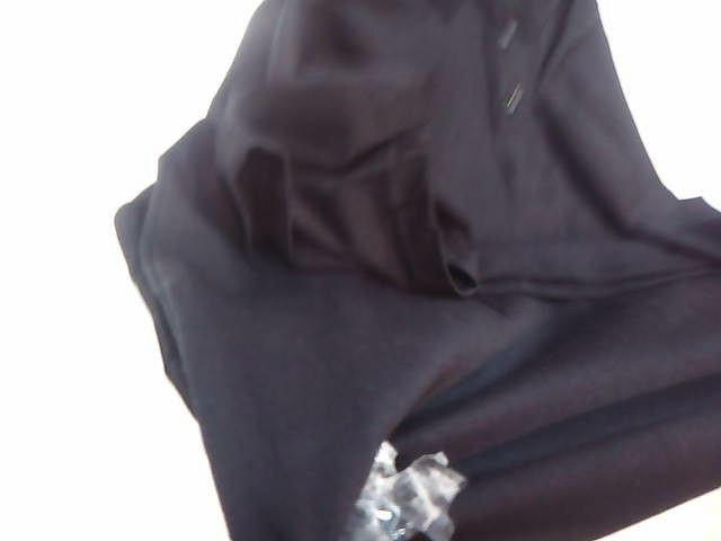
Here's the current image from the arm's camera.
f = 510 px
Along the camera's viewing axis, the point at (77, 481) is 21.2 cm out.
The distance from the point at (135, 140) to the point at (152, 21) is 5.9 cm.
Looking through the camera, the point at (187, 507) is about 23.1 cm away.
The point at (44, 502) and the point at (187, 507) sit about 5.7 cm from each other.
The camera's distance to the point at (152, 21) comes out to 24.5 cm.
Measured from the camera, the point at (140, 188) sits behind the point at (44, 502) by 3.1 cm.
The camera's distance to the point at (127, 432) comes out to 22.3 cm.
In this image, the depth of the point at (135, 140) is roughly 23.6 cm.
